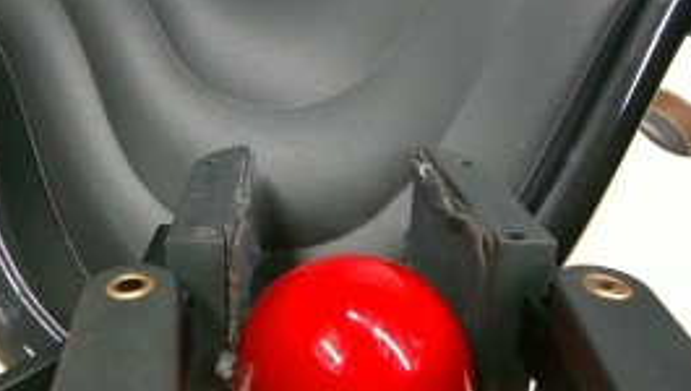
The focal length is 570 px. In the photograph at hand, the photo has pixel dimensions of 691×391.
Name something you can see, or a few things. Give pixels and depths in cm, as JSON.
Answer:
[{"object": "red knob", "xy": [353, 363], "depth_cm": 7.5}]

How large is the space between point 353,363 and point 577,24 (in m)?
0.105

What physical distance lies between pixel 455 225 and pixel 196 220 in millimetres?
39

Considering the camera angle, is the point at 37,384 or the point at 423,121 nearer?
the point at 37,384

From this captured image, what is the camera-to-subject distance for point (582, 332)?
6.8cm

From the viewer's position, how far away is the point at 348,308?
0.079 metres

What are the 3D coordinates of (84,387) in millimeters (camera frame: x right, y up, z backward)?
(-25, -19, -54)

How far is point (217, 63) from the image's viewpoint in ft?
0.530

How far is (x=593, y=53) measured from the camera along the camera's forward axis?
134 millimetres

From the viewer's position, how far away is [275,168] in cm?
14.8

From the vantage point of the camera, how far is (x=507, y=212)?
8.7 cm

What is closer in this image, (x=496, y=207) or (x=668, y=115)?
(x=496, y=207)

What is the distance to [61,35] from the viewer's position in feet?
0.518

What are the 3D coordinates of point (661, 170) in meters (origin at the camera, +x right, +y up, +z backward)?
(0.163, 0.014, -0.314)

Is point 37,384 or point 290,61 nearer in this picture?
point 37,384

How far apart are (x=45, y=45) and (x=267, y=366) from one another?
0.129 meters

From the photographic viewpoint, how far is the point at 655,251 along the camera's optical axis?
0.285 metres

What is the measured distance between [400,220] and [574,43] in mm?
60
